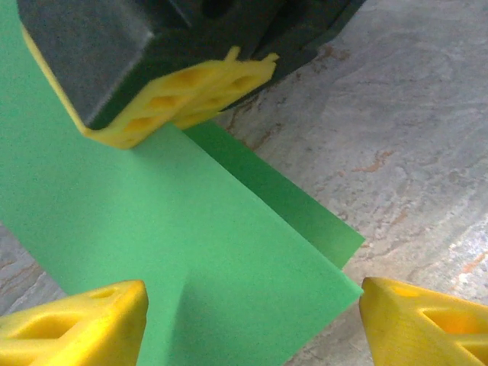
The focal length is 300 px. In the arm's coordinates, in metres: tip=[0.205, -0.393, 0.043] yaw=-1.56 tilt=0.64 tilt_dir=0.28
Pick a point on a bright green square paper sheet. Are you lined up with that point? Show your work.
Bright green square paper sheet: at (241, 290)
Where the gripper would land if lowered vertically: (251, 296)
Gap right in the image ≈ -0.002 m
Gap up in the image ≈ 0.003 m
Image right, in the arm's axes = (cos(yaw), sin(yaw)) = (cos(-1.56), sin(-1.56)) = (0.011, -1.000)
Image up, in the arm's axes = (-sin(yaw), cos(yaw)) = (1.000, 0.011)
Move = gap right · image right + gap up · image up = -0.002 · (0.011, -1.000) + 0.003 · (1.000, 0.011) = (0.003, 0.002) m
New position = tip + move = (0.205, -0.393) + (0.003, 0.002) = (0.208, -0.391) m
Distance to move = √(0.003² + 0.002²) = 0.004 m
Lined up (within 0.02 m)? 0.004 < 0.02, so yes
